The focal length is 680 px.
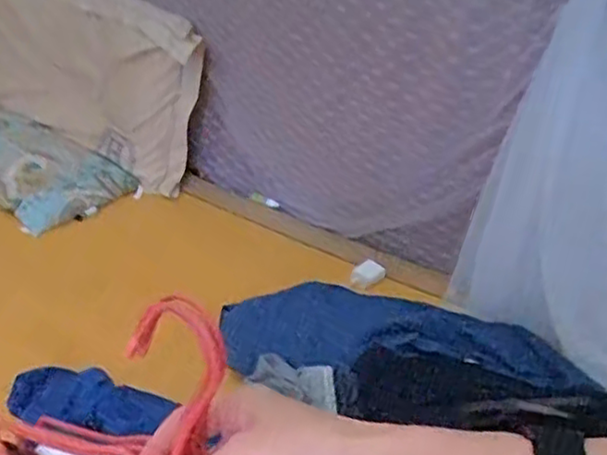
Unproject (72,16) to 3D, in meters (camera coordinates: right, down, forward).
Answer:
(-0.454, -0.416, 1.311)

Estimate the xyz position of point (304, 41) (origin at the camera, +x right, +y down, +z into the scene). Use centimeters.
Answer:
(0.2, -28.1, 101.0)

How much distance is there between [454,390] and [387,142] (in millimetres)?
385

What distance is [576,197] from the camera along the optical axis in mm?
1127

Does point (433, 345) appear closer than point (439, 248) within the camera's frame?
Yes

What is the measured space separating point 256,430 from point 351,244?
0.923 meters

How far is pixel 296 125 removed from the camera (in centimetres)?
113.2

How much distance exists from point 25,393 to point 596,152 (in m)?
0.908

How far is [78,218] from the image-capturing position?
126.5cm

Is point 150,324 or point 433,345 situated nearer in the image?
point 150,324

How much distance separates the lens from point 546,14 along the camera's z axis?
83.8 cm

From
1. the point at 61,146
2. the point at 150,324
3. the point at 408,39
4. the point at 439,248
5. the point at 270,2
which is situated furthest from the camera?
the point at 61,146

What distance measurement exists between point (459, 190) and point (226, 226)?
456 mm

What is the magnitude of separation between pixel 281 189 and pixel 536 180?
45.3cm

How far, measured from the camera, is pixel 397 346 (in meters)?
1.029

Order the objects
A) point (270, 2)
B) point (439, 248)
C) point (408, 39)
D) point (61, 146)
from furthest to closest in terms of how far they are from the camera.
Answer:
1. point (61, 146)
2. point (439, 248)
3. point (270, 2)
4. point (408, 39)

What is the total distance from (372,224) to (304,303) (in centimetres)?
21.7

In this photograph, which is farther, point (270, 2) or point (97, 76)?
point (97, 76)

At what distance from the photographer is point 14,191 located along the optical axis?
1.287m

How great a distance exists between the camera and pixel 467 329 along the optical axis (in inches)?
40.33

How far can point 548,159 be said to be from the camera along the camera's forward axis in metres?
1.039

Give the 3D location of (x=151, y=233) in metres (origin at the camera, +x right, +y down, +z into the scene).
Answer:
(-0.290, 0.010, 1.298)

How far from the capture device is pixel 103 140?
1342mm
